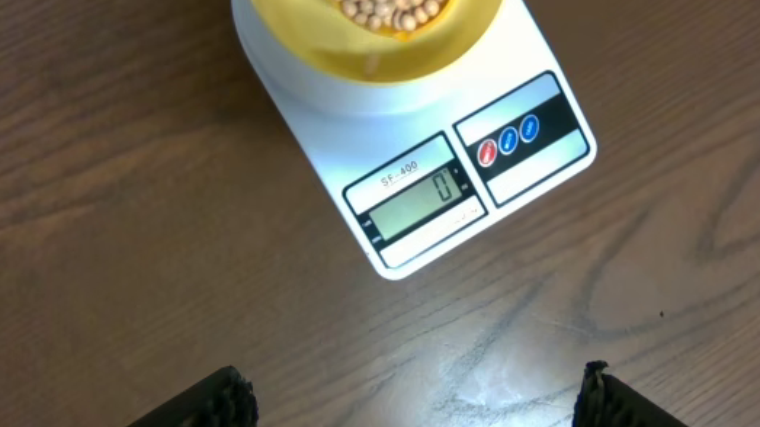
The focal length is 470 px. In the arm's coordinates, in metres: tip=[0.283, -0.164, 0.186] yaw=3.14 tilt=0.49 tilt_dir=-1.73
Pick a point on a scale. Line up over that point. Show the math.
Scale: at (436, 151)
Spot straight below the gripper: (389, 297)
Offset right in the picture ≈ 0.025 m
Offset up in the picture ≈ 0.085 m
Picture right, in the arm's axes = (cos(yaw), sin(yaw)) = (cos(3.14), sin(3.14)) = (-1.000, 0.002)
Picture up, in the arm's axes = (-sin(yaw), cos(yaw)) = (-0.002, -1.000)
Move = offset right × picture right + offset up × picture up = 0.025 × (-1.000, 0.002) + 0.085 × (-0.002, -1.000) = (-0.025, -0.085) m
Target = tip + move = (0.283, -0.164) + (-0.025, -0.085) = (0.258, -0.249) m
Distance to move = √((-0.025)² + (-0.085)²) = 0.089 m
Lined up before moving (within 0.02 m)? 0.089 ≥ 0.02, so no
